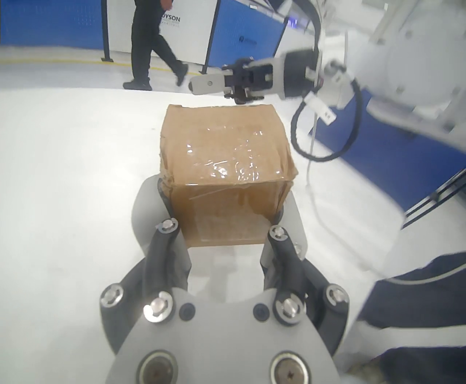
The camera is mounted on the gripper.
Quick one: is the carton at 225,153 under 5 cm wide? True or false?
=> false
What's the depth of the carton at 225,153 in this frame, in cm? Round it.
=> 10
